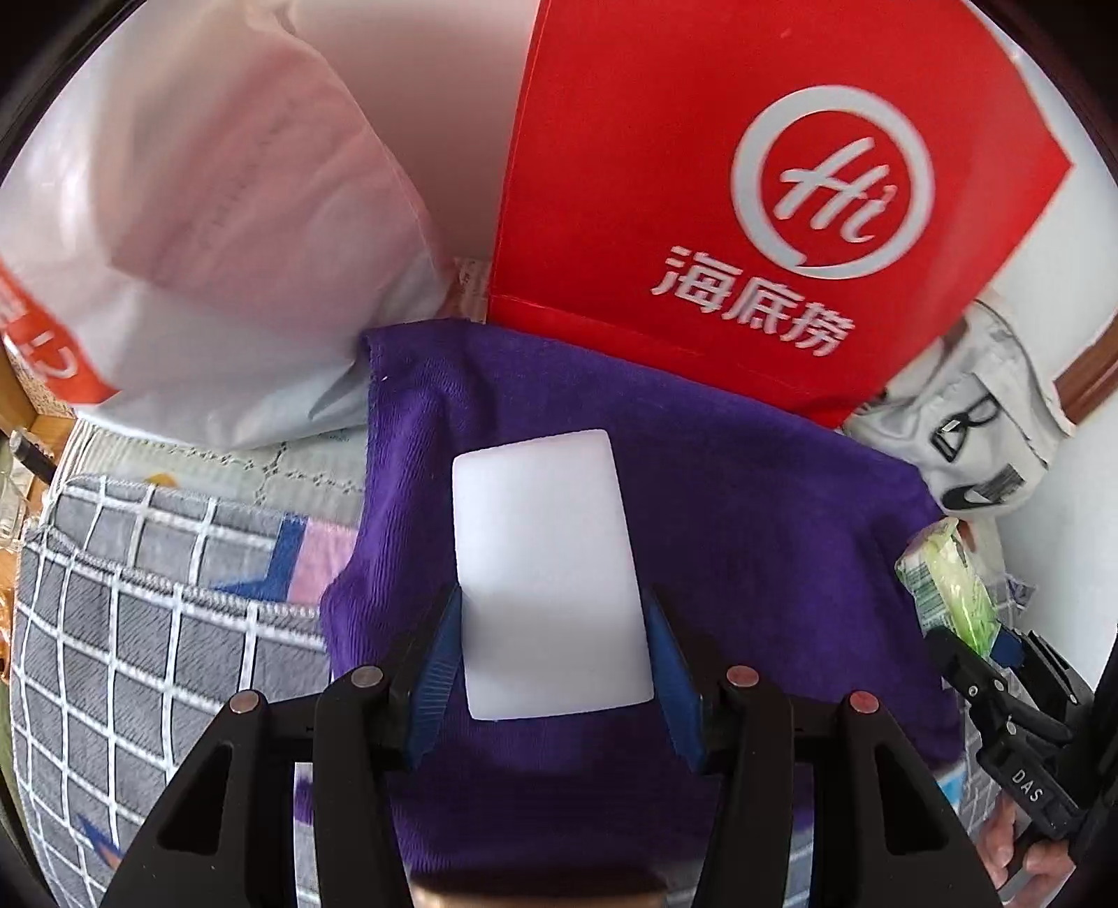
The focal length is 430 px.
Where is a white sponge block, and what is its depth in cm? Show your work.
Pixel: (553, 622)
Opposite edges: (463, 588), (633, 565)
Size in the image = sqrt((633 - 463)^2 + (588 - 565)^2) = 172 px
True size ≈ 4.5 cm
Distance from the camera = focal length * true size / size in the image = 430 * 4.5 / 172 = 11.2 cm
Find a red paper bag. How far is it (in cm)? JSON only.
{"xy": [762, 200], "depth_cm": 11.3}
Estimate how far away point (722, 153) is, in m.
0.100
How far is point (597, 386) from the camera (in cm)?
19.0
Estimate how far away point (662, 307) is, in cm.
16.8
